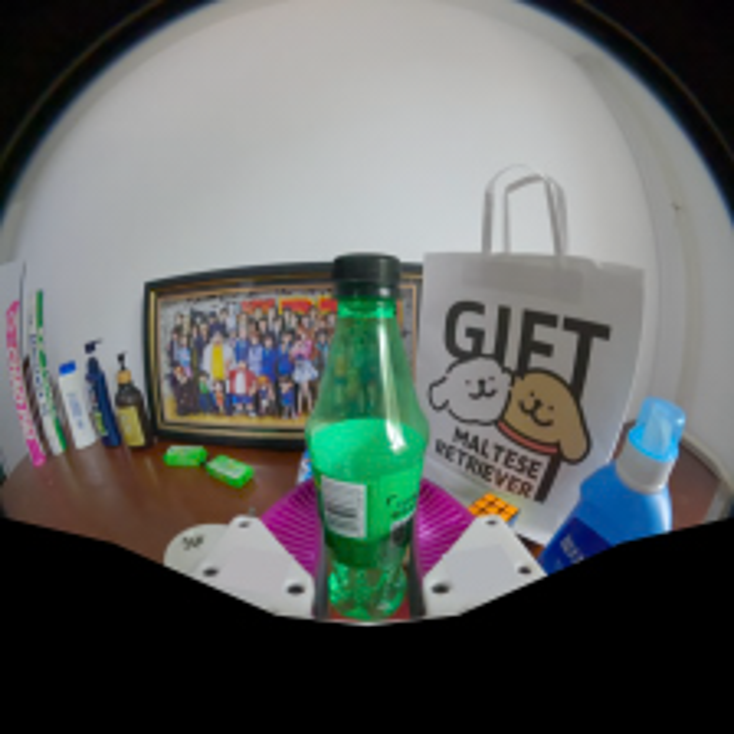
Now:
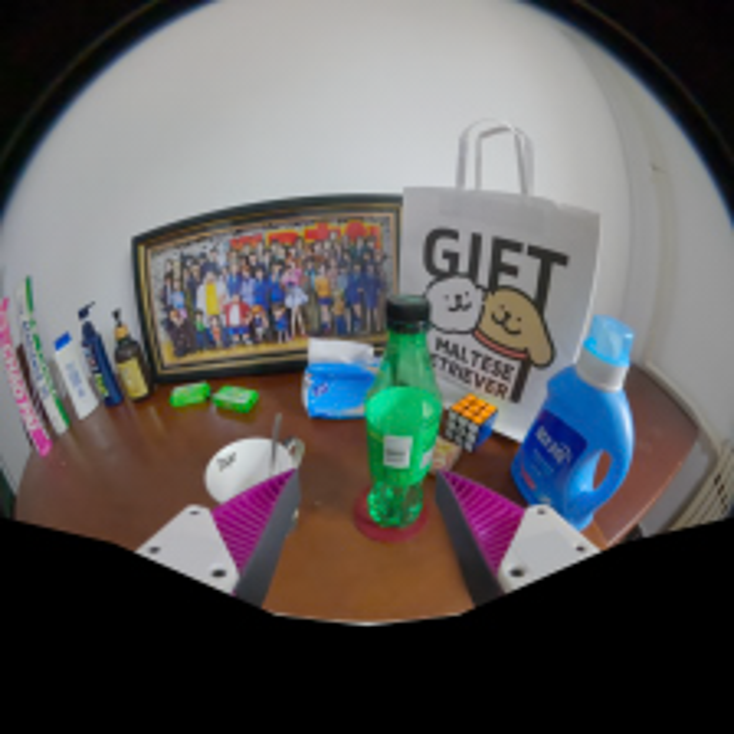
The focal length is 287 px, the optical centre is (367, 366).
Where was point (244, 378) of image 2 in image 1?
[244, 450]
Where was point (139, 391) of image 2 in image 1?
[136, 440]
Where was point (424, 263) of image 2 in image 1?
[444, 342]
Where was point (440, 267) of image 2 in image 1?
[463, 347]
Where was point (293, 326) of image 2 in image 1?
[300, 402]
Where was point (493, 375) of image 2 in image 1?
[517, 472]
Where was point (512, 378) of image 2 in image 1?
[539, 476]
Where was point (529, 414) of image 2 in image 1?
[556, 516]
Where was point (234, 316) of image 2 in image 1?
[239, 383]
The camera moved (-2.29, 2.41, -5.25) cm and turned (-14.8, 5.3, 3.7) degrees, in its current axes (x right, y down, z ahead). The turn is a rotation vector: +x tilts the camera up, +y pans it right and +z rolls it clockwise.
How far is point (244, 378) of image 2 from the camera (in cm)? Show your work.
In image 1: (244, 450)
Lens distortion: too large to triangulate
Depth ≈ 57.8 cm
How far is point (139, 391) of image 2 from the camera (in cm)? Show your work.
In image 1: (136, 440)
Lens distortion: too large to triangulate
Depth ≈ 47.5 cm
